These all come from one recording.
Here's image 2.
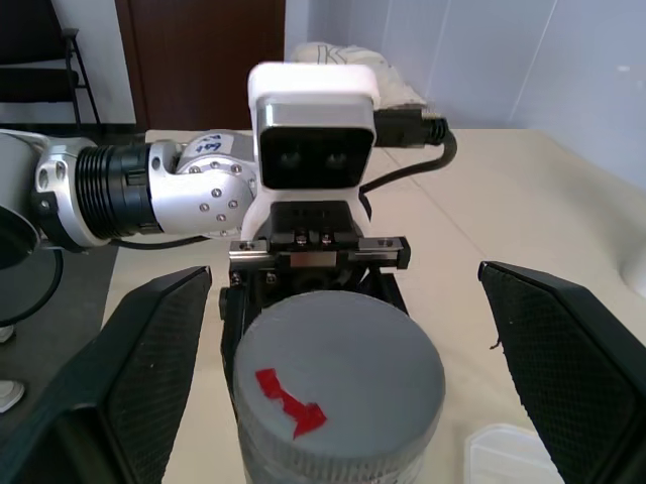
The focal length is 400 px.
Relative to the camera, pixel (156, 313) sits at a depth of 71 millimetres.
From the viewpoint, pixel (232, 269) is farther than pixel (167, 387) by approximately 77 millimetres.
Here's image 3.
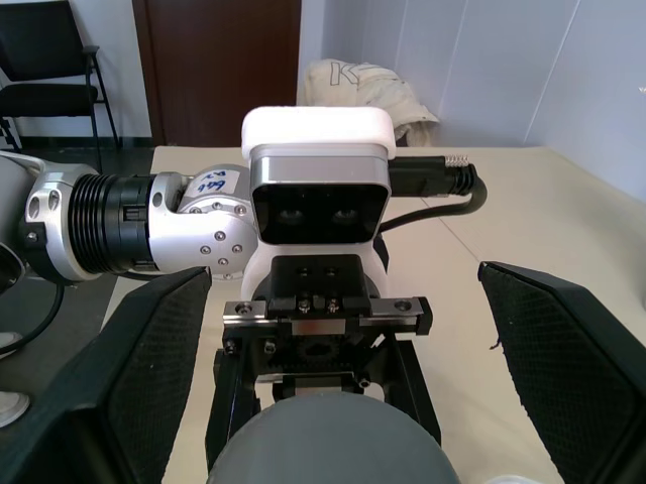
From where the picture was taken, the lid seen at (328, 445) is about 71 millimetres away.
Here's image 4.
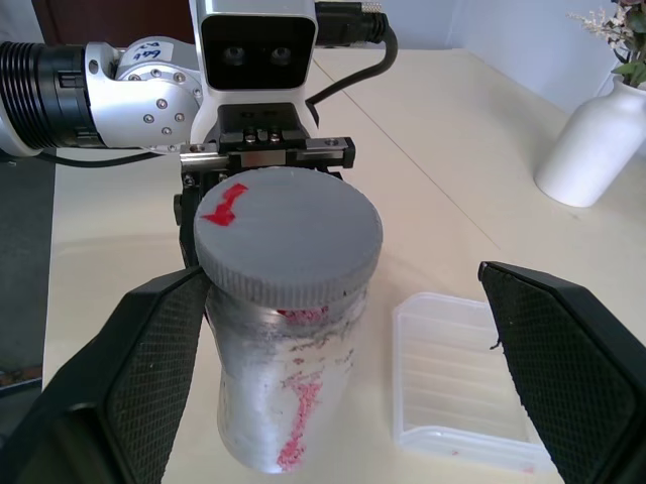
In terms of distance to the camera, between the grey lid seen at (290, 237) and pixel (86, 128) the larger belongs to pixel (86, 128).
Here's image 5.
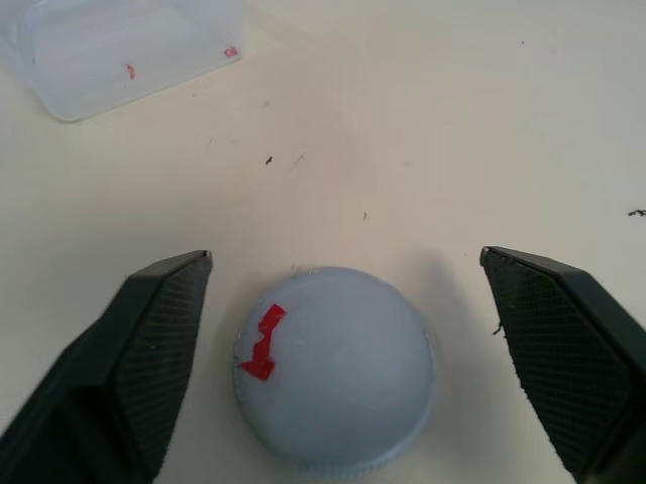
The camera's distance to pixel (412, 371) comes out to 87 millimetres.
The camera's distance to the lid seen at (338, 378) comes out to 82 millimetres.
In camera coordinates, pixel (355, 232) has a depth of 126 millimetres.
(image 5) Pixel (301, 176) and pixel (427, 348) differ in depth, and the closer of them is pixel (427, 348).
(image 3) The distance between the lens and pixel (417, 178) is 138 millimetres.
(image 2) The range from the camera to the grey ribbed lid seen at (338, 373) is 80 millimetres.
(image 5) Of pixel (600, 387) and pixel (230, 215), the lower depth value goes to pixel (600, 387).
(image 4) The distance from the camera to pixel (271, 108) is 172 millimetres.
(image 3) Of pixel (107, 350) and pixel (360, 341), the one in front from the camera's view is pixel (107, 350).
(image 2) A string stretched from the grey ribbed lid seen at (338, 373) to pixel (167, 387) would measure 33 millimetres.
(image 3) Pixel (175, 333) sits 80 millimetres from the camera.
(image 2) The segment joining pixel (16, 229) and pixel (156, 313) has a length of 207 millimetres.
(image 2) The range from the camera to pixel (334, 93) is 132 millimetres.
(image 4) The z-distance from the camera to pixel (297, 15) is 137 millimetres.
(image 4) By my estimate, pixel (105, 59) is 220 millimetres from the camera.
